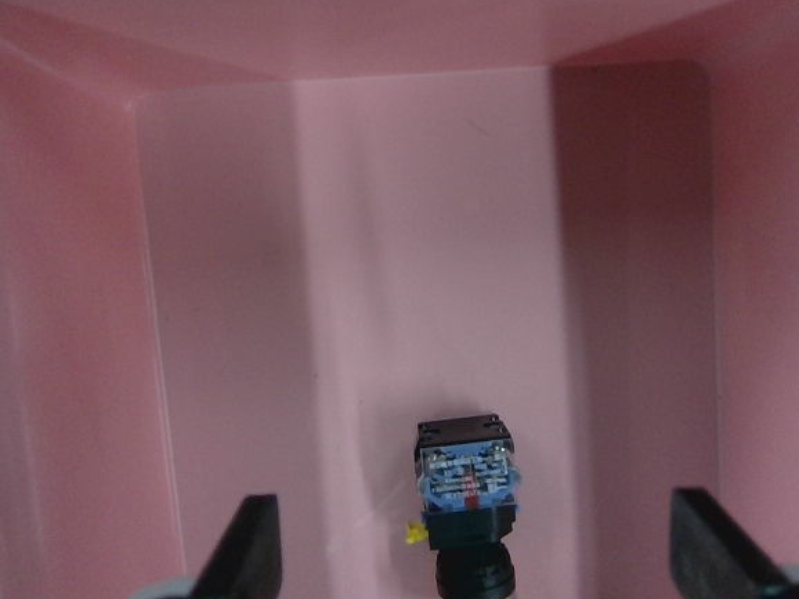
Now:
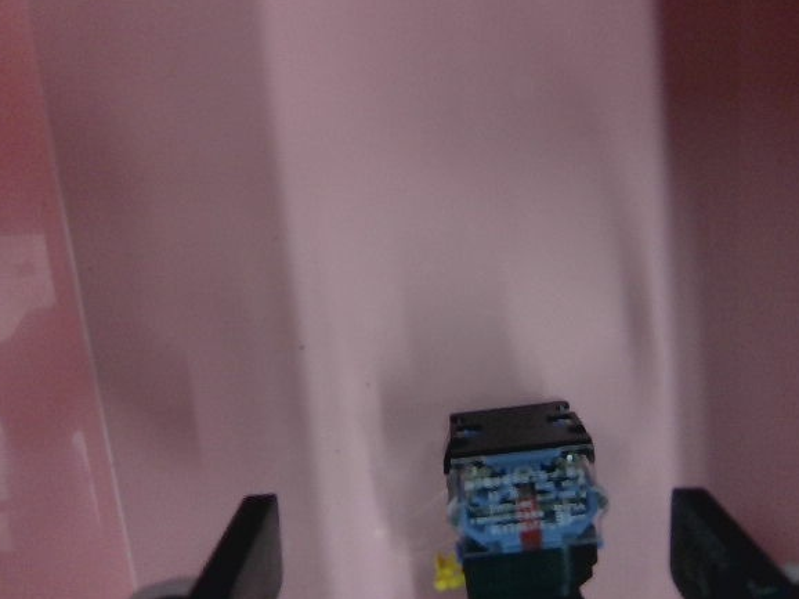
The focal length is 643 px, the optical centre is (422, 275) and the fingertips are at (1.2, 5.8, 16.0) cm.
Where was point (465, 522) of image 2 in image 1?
[429, 491]
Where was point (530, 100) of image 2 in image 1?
[474, 214]
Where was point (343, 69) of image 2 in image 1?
[351, 190]
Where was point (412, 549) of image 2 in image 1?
[389, 519]
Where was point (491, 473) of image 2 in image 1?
[446, 458]
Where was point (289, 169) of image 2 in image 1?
[312, 254]
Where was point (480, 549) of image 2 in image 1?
[438, 510]
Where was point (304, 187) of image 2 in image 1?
[322, 267]
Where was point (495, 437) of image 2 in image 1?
[449, 435]
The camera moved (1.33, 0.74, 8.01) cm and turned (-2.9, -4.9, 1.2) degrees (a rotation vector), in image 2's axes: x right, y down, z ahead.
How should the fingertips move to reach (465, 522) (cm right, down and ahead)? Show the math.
In image 1: (429, 491)
Lens distortion: small
With the camera's turn undone = (429, 491) rotated by (2.9, 4.9, -1.2) degrees = (488, 456)
Shift in y = 456 - 522 = -66 px
Pixels from centre = 456 - 275 = 181 px
Depth = (focal length * move down - pixels from centre * move ahead) / shift = (643 * 0.74 - 181 * 8.01) / (-66) = (475.82 - 1449.81) / (-66) = -973.99 / (-66) = 14.8 cm
Right of the camera = (x - centre x) * depth / focal length = (465 - 422) * 14.8 / 643 = 1.0 cm
Down from the camera = (y - centre y) * depth / focal length = (522 - 275) * 14.8 / 643 = 5.7 cm
From the fingertips = (right, down, depth) - fingertips = (1.0, 5.7, 14.8) - (1.2, 5.8, 16.0) = (-0.2, -0.1, -1.2) cm
Is that point where the fingertips would close? yes
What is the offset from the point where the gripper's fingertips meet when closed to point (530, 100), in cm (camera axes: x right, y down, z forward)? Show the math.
In image 1: (474, 214)
Lens distortion: small
With the camera's turn undone = (474, 214) rotated by (2.9, 4.9, -1.2) degrees = (529, 178)
Shift in y = 178 - 100 = 78 px
Pixels from centre = 178 - 275 = -97 px
Depth = (focal length * move down - pixels from centre * move ahead) / shift = (643 * 0.74 - (-97) * 8.01) / 78 = (475.82 - (-776.97)) / 78 = 1252.79 / 78 = 16.1 cm
Right of the camera = (x - centre x) * depth / focal length = (530 - 422) * 16.1 / 643 = 2.7 cm
Down from the camera = (y - centre y) * depth / focal length = (100 - 275) * 16.1 / 643 = -4.4 cm
From the fingertips = (right, down, depth) - fingertips = (2.7, -4.4, 16.1) - (1.2, 5.8, 16.0) = (1.5, -10.2, 0.1) cm
Is that point where the fingertips would close? no
